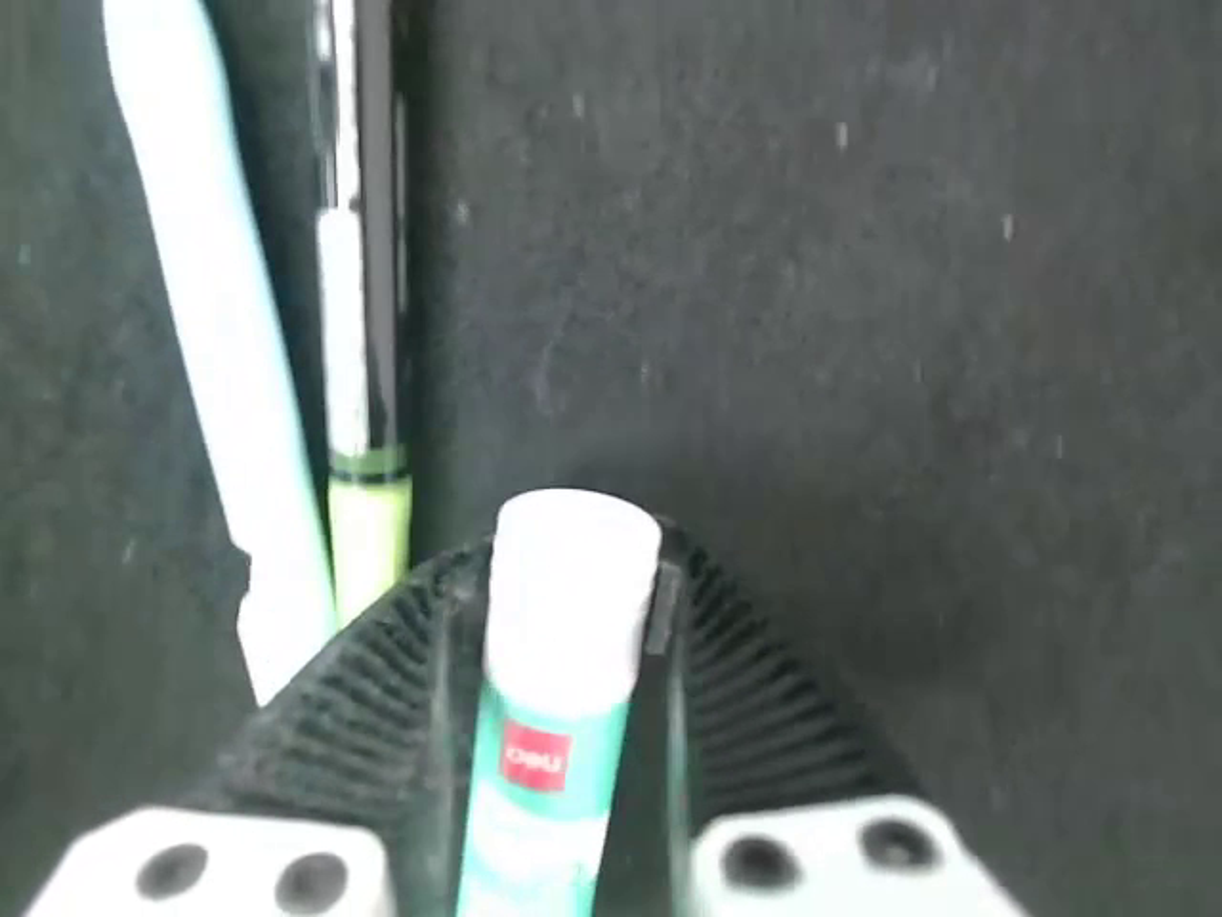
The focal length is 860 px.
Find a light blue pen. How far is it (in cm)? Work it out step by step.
Pixel: (210, 325)
Endpoints: (181, 352), (278, 331)
Apparent size = sqrt((278 - 181)^2 + (352 - 331)^2) = 99 px
Actual size: about 1.3 cm
Distance from the camera = focal length * actual size / apparent size = 860 * 1.3 / 99 = 11.3 cm
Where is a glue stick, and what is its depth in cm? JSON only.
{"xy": [564, 640], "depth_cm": 11.2}
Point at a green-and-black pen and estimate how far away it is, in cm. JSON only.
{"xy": [363, 287], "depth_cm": 11.1}
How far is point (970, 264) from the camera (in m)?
0.115
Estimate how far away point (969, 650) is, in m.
0.136
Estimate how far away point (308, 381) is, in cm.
12.3
